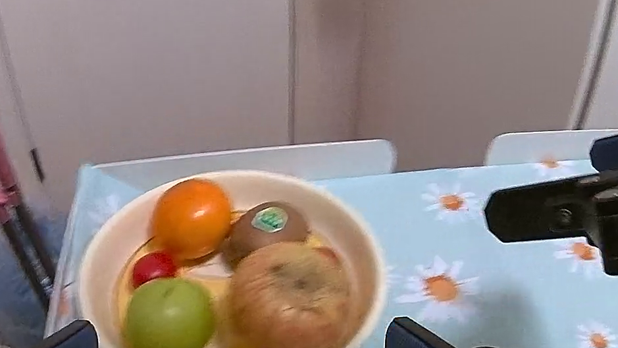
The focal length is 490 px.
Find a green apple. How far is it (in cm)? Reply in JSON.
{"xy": [169, 318], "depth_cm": 26.4}
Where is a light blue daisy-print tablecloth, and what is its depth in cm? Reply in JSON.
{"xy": [439, 285], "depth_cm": 34.1}
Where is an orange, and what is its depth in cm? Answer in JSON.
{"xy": [192, 216], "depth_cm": 33.3}
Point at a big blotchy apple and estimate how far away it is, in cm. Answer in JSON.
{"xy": [291, 312], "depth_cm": 24.9}
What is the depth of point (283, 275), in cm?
26.2
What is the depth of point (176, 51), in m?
1.226
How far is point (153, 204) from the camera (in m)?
0.376
